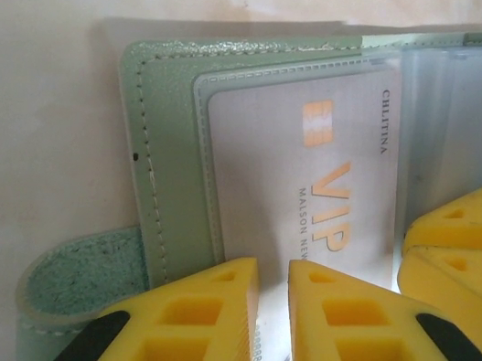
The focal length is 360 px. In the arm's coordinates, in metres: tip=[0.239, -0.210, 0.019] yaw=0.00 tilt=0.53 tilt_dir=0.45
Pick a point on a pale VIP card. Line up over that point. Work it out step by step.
Pale VIP card: at (294, 187)
Spot straight below the gripper: (271, 273)
Error right in the picture ≈ 0.007 m
Error up in the picture ≈ 0.023 m
Picture right, in the arm's axes = (cos(yaw), sin(yaw)) = (cos(0.00), sin(0.00)) = (1.000, 0.000)
Picture up, in the arm's axes = (-sin(yaw), cos(yaw)) = (0.000, 1.000)
Move = error right × picture right + error up × picture up = 0.007 × (1.000, 0.000) + 0.023 × (0.000, 1.000) = (0.007, 0.023) m
Target = tip + move = (0.239, -0.210) + (0.007, 0.023) = (0.246, -0.187) m
Distance to move = √(0.007² + 0.023²) = 0.024 m
Lined up before moving (within 0.02 m)? 0.024 ≥ 0.02, so no
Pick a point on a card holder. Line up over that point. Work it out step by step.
Card holder: at (166, 151)
Spot straight below the gripper: (271, 273)
Error right in the picture ≈ -0.024 m
Error up in the picture ≈ 0.036 m
Picture right, in the arm's axes = (cos(yaw), sin(yaw)) = (cos(0.00), sin(0.00)) = (1.000, 0.000)
Picture up, in the arm's axes = (-sin(yaw), cos(yaw)) = (0.000, 1.000)
Move = error right × picture right + error up × picture up = -0.024 × (1.000, 0.000) + 0.036 × (0.000, 1.000) = (-0.024, 0.036) m
Target = tip + move = (0.239, -0.210) + (-0.024, 0.036) = (0.215, -0.174) m
Distance to move = √((-0.024)² + 0.036²) = 0.043 m
Lined up before moving (within 0.02 m)? 0.043 ≥ 0.02, so no
